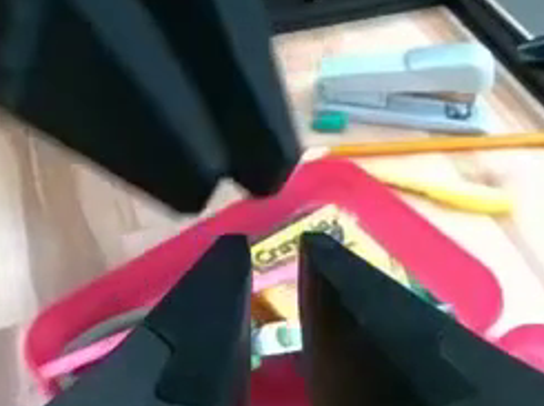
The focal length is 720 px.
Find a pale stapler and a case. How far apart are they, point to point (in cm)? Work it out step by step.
Pale stapler: at (409, 85), depth ~ 49.0 cm
Case: at (420, 260), depth ~ 38.3 cm
Difference across the image ~ 10.4 cm
Depth difference = 49.0 - 38.3 = 10.7 cm
Distance = sqrt(difference across the image**2 + depth difference**2) = sqrt(10.4**2 + 10.7**2) = 14.9 cm
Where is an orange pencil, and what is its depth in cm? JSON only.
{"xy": [442, 145], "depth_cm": 49.1}
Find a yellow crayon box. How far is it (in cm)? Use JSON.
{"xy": [278, 251], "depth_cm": 39.2}
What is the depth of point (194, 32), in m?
0.119
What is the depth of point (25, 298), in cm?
40.7
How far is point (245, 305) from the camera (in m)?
0.082
